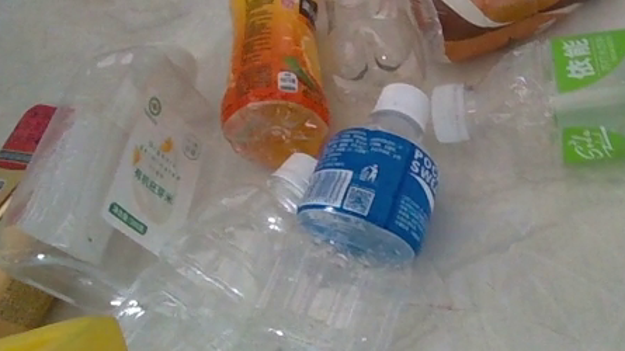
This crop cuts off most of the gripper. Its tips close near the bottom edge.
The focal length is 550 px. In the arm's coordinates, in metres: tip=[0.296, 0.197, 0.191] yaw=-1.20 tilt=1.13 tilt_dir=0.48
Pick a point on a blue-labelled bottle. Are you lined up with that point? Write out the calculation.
Blue-labelled bottle: pixel (371, 190)
Where the gripper would land, going straight down: below the image
Offset right in the image ≈ -0.040 m
Offset up in the image ≈ 0.107 m
Image right, in the arm's axes = (cos(yaw), sin(yaw)) = (cos(-1.20), sin(-1.20)) = (0.362, -0.932)
Image up, in the arm's axes = (-sin(yaw), cos(yaw)) = (0.932, 0.362)
Move = offset right × image right + offset up × image up = -0.040 × (0.362, -0.932) + 0.107 × (0.932, 0.362) = (0.085, 0.076) m
Goal = tip + move = (0.296, 0.197) + (0.085, 0.076) = (0.381, 0.273) m
Length of the move = √(0.085² + 0.076²) = 0.114 m
Lined up (within 0.02 m)? 0.114 ≥ 0.02, so no
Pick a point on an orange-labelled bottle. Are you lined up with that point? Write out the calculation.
Orange-labelled bottle: pixel (274, 63)
Where the gripper would land, going straight down: below the image
Offset right in the image ≈ -0.100 m
Offset up in the image ≈ 0.202 m
Image right, in the arm's axes = (cos(yaw), sin(yaw)) = (cos(-1.20), sin(-1.20)) = (0.362, -0.932)
Image up, in the arm's axes = (-sin(yaw), cos(yaw)) = (0.932, 0.362)
Move = offset right × image right + offset up × image up = -0.100 × (0.362, -0.932) + 0.202 × (0.932, 0.362) = (0.152, 0.166) m
Goal = tip + move = (0.296, 0.197) + (0.152, 0.166) = (0.448, 0.363) m
Length of the move = √(0.152² + 0.166²) = 0.225 m
Lined up (within 0.02 m)? 0.225 ≥ 0.02, so no
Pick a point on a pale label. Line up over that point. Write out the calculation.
Pale label: pixel (132, 176)
Where the gripper would land, going straight down: below the image
Offset right in the image ≈ -0.175 m
Offset up in the image ≈ 0.136 m
Image right, in the arm's axes = (cos(yaw), sin(yaw)) = (cos(-1.20), sin(-1.20)) = (0.362, -0.932)
Image up, in the arm's axes = (-sin(yaw), cos(yaw)) = (0.932, 0.362)
Move = offset right × image right + offset up × image up = -0.175 × (0.362, -0.932) + 0.136 × (0.932, 0.362) = (0.063, 0.212) m
Goal = tip + move = (0.296, 0.197) + (0.063, 0.212) = (0.359, 0.409) m
Length of the move = √(0.063² + 0.212²) = 0.221 m
Lined up before moving (within 0.02 m)? 0.221 ≥ 0.02, so no
